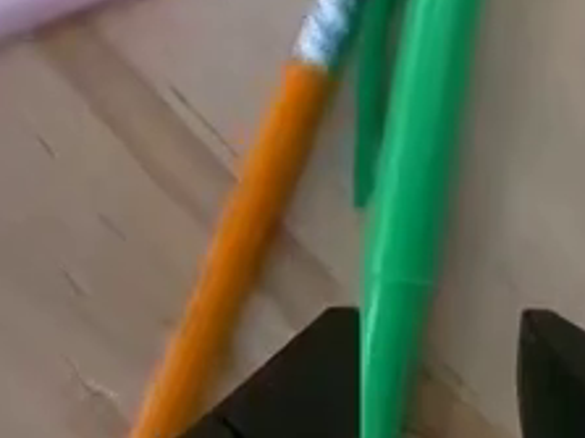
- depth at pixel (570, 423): 3.3 inches.
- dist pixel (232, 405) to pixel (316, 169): 2.7 inches.
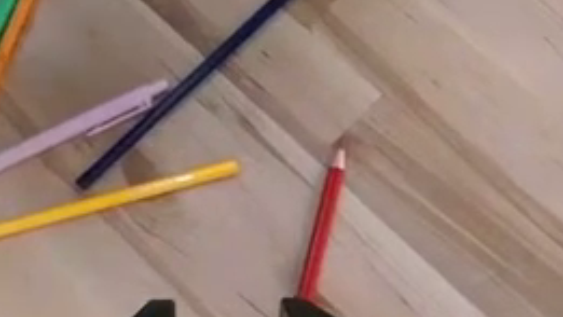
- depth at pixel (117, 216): 13.7 inches.
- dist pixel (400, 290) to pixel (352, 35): 4.9 inches.
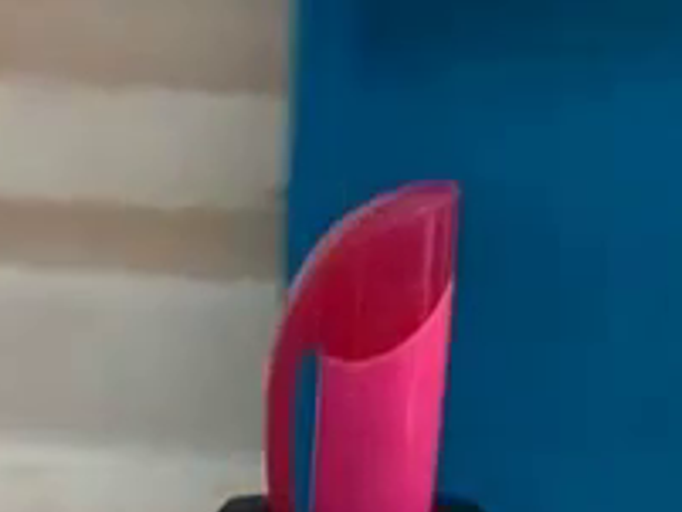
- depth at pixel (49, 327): 10.4 inches.
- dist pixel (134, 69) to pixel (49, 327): 2.6 inches.
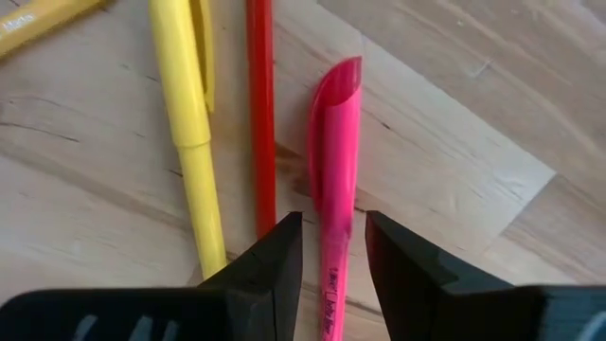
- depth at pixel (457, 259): 2.8 inches.
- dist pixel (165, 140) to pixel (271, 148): 1.4 inches.
